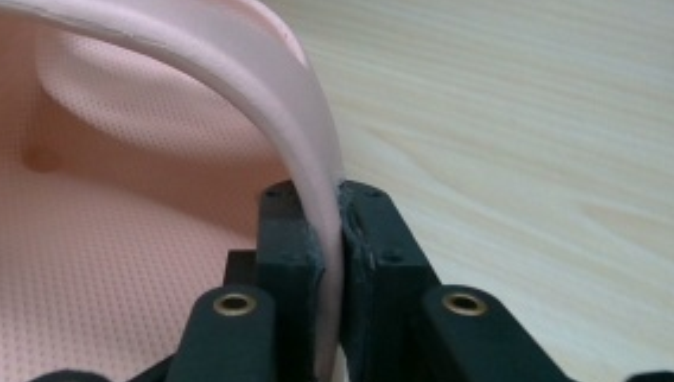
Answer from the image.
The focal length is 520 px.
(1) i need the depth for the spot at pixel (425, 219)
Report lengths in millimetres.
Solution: Maybe 189 mm.
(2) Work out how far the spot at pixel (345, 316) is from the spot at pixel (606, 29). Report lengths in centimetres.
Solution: 29.4 cm or so.
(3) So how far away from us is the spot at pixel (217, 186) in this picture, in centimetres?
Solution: Depth: 15.0 cm.
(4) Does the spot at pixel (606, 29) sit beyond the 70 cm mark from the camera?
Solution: Nope
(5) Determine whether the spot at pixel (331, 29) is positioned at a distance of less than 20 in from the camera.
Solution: Yep
